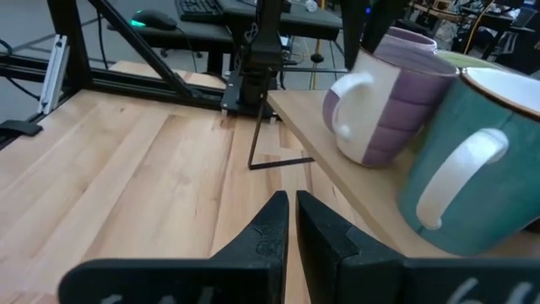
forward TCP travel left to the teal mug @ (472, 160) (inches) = 1.6
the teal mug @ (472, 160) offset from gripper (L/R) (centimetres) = 10.1 to the right
